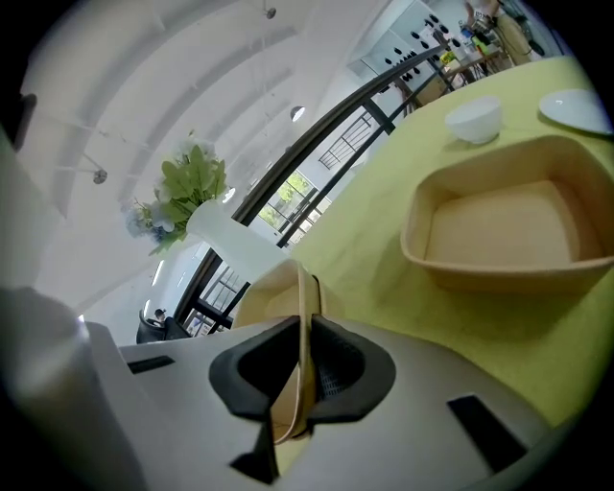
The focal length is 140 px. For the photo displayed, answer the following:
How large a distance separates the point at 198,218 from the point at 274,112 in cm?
598.3

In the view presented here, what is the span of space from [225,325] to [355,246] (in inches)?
32.64

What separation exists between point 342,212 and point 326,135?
451 millimetres

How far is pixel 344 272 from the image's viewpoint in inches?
8.22

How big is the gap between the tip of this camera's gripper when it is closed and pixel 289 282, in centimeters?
6.1

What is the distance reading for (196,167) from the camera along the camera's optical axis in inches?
6.86

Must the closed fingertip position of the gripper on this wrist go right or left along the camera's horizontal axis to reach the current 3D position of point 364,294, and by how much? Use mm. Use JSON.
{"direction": "right", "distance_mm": 76}

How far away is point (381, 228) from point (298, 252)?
268mm

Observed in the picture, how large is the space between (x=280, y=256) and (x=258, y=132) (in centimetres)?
593.1

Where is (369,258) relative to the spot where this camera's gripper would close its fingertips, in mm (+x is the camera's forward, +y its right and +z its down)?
(80, 96, -31)

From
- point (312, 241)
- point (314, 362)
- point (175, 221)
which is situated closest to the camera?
point (314, 362)

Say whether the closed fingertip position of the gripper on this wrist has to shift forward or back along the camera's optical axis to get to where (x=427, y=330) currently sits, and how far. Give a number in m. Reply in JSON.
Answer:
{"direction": "back", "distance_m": 0.026}

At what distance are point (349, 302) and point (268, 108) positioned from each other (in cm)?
583.8

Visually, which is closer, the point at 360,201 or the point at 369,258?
the point at 369,258

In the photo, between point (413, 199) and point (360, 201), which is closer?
point (413, 199)

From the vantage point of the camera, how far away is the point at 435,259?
0.108 m

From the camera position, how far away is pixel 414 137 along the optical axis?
0.289 m

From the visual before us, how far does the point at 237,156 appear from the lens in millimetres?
4564

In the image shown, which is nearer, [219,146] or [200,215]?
[200,215]

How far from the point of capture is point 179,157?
0.507 ft

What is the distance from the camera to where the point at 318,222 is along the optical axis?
0.479 metres

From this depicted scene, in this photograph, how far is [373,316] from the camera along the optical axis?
0.127m

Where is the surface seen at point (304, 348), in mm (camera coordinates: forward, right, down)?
(95, 0, 80)

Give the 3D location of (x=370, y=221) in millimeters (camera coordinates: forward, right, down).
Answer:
(240, 116, -37)

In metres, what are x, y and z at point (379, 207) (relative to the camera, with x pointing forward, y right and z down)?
(0.243, 0.136, -0.063)

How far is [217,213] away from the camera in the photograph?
0.227 metres

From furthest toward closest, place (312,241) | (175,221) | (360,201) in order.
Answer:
(312,241) > (360,201) > (175,221)
